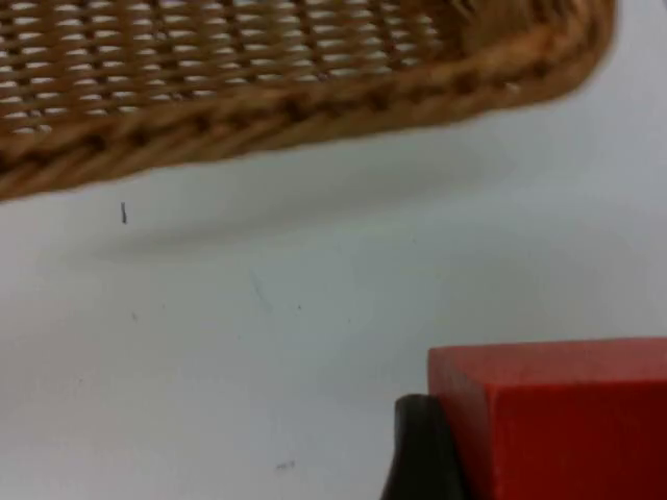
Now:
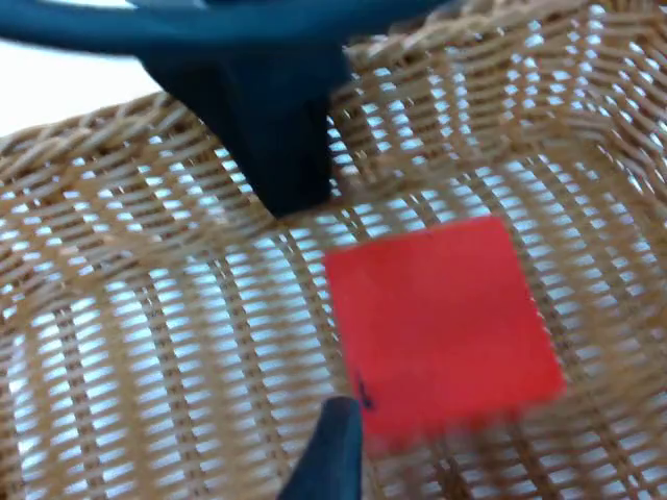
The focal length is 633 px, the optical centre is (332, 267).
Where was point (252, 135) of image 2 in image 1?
out of view
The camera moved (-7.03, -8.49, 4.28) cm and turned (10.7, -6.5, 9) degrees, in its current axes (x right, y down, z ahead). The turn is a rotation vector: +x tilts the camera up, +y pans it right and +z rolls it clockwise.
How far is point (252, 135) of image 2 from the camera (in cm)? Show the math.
Same point in image 1: out of view, so can't triangulate
Depth by eye ≈ 17.5 cm
